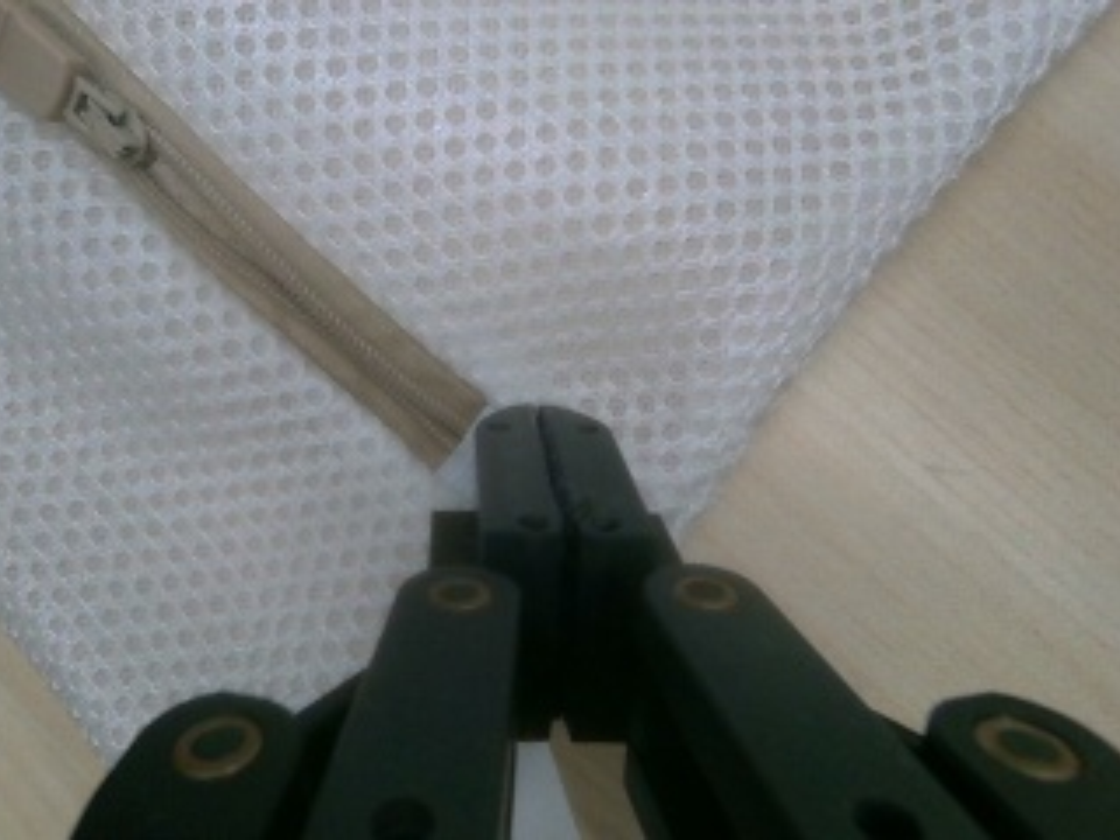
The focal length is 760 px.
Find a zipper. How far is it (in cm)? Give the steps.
Position in the image: (33, 47)
Opposite edges: (189, 248), (246, 186)
Size in the image = sqrt((246 - 189)^2 + (248 - 186)^2) = 84 px
Physical size: about 1.3 cm
Depth = focal length * physical size / size in the image = 760 * 1.3 / 84 = 11.8 cm
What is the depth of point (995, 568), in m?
0.110
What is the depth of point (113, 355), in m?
0.117
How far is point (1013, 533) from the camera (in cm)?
11.0
